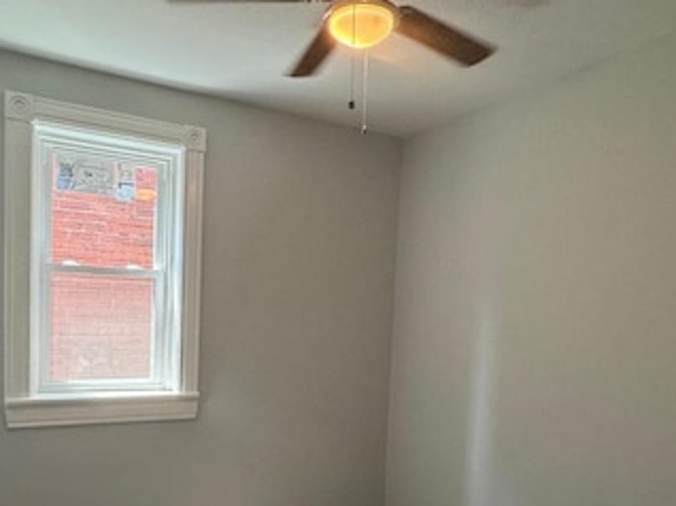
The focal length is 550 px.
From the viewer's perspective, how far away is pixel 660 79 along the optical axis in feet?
7.76

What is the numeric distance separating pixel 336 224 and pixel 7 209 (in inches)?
68.8

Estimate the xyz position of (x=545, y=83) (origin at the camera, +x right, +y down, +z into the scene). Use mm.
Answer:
(950, -752, 2810)

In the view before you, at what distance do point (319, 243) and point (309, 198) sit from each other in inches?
10.4

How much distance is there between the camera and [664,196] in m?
2.28

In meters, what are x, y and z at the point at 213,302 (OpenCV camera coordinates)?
(-0.69, 0.29, 2.93)

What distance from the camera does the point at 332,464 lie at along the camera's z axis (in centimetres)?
322

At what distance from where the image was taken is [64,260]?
265 cm

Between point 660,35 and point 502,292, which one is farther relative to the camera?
point 502,292

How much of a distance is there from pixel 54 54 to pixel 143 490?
214cm

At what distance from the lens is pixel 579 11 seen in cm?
222

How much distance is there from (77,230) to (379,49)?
5.45 ft

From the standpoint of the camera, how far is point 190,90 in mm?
2945

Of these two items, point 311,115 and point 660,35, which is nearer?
point 660,35

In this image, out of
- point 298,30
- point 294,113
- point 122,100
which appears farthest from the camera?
point 294,113

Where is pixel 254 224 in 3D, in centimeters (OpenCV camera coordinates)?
(-49, -13, 309)

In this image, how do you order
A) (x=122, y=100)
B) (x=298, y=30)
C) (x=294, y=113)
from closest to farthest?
(x=298, y=30), (x=122, y=100), (x=294, y=113)

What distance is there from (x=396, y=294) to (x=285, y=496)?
4.69ft

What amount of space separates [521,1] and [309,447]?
2.42 metres

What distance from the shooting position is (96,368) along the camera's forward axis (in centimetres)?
268

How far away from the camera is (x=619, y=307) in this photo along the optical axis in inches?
92.5

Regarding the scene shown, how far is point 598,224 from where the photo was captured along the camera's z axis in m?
2.49
